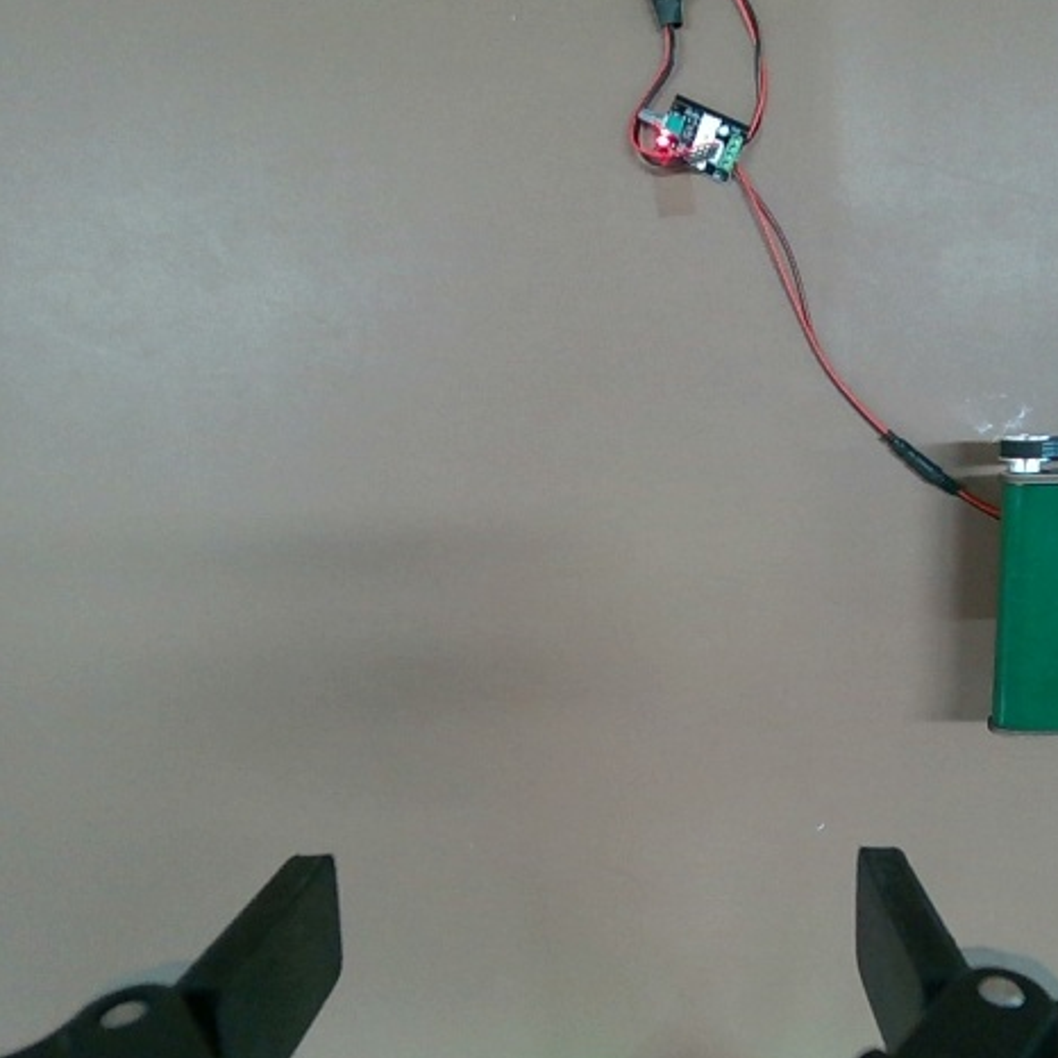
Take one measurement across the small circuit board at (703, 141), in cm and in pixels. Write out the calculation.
Real size ≈ 6.2 cm
Edge pixels: (644, 116), (737, 156)
Size in the image = √((737 − 644)² + (156 − 116)²) = 101 px
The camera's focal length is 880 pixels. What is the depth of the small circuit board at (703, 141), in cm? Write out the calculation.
Depth = focal length × real size / size in the image = 880 × 6.2 / 101 = 54.0 cm
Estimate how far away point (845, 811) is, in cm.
61.5
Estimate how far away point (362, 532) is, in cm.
59.6
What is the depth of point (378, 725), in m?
0.622
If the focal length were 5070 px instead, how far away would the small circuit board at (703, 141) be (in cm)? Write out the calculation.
Depth = focal length × real size / size in the image = 5070 × 6.2 / 101 = 311.2 cm
